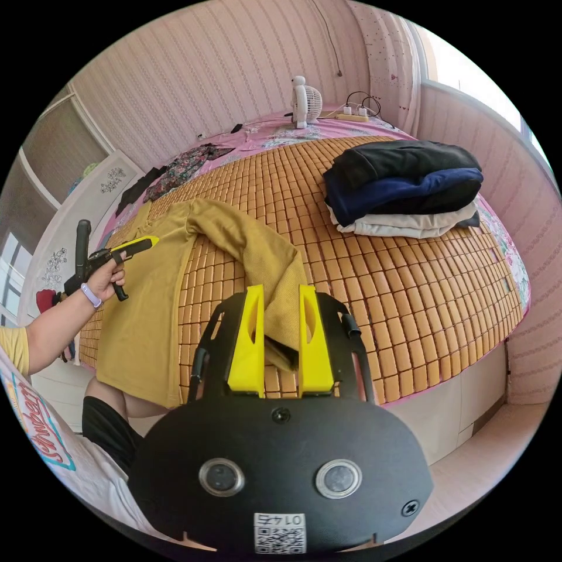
If you stretched a string from point (356, 295) straight to point (209, 300), how long would it be? [centimetres] Answer in a sentence.
The real-world distance between point (356, 295) and point (209, 300) is approximately 26.6 cm.
If you stretched a string from point (163, 201) straight to point (153, 297), how long would it be? [centimetres] Answer in a sentence.
The real-world distance between point (163, 201) and point (153, 297) is approximately 58.5 cm.
If you stretched a string from point (168, 329) straight to point (321, 189), how long would it be? [centimetres] Answer in a sentence.
The real-world distance between point (168, 329) and point (321, 189) is approximately 48.9 cm.
What's the distance to point (163, 201) from the camera position? [centimetres] Answer in a sentence.
From the look of it, point (163, 201) is 62.5 cm from the camera.
Find the distance between point (356, 295) and the camera. [centimetres] Answer in a sentence.
Point (356, 295) appears at a camera distance of 24.2 cm.
Camera-wise, point (153, 297) or point (209, 300), which is closer? Answer in a sentence.
Between point (153, 297) and point (209, 300), the one that comes first in depth is point (209, 300).
Of point (321, 189) and point (168, 329), which lies nearer to the camera? Answer in a sentence.
Of point (321, 189) and point (168, 329), the camera is closer to point (168, 329).
What's the range from the camera to point (307, 223)? [centimetres] Answer in a sentence.
Relative to the camera, point (307, 223) sits at a depth of 32.1 cm.
